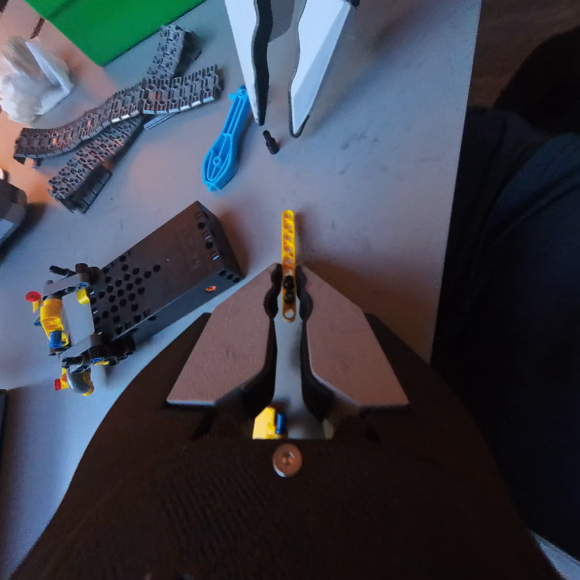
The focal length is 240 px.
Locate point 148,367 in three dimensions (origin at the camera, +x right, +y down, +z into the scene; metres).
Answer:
(-0.043, 0.023, 0.074)

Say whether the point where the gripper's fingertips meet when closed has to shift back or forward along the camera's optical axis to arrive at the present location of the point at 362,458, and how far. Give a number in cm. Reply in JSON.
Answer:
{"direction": "back", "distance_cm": 10.2}

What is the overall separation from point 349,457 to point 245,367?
0.037 m

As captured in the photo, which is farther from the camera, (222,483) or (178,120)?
(178,120)

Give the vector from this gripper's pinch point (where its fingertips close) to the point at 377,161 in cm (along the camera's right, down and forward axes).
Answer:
(5.6, -6.7, 0.3)

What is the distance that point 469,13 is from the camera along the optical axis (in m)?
0.158

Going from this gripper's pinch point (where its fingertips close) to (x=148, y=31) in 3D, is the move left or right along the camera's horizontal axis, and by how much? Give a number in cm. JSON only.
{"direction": "left", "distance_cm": 15.4}

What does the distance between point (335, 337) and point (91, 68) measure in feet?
1.445

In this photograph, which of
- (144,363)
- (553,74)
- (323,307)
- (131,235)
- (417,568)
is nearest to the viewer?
(417,568)

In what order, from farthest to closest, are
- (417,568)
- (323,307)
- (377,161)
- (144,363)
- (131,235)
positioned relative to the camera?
(131,235), (144,363), (377,161), (323,307), (417,568)

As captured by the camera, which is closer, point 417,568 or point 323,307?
point 417,568

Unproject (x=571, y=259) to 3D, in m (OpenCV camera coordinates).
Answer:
(0.140, -0.015, 0.121)

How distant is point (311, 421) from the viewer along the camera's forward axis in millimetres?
134

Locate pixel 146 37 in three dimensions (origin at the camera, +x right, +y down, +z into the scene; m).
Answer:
(-0.160, -0.283, 0.272)

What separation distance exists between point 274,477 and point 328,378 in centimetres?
2.9

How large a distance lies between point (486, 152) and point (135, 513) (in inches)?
11.69

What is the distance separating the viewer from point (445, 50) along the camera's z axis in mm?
157

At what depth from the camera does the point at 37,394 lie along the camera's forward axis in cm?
20.2

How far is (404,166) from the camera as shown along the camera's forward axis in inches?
5.88

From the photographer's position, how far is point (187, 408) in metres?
0.064

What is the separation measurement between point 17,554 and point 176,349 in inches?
9.70

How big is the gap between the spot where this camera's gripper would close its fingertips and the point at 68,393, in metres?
0.203

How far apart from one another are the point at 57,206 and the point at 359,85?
1.015 feet

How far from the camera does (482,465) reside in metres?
0.052

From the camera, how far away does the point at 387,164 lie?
6.03 inches

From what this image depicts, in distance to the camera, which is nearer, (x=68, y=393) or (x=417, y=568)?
(x=417, y=568)

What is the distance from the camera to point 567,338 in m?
0.111
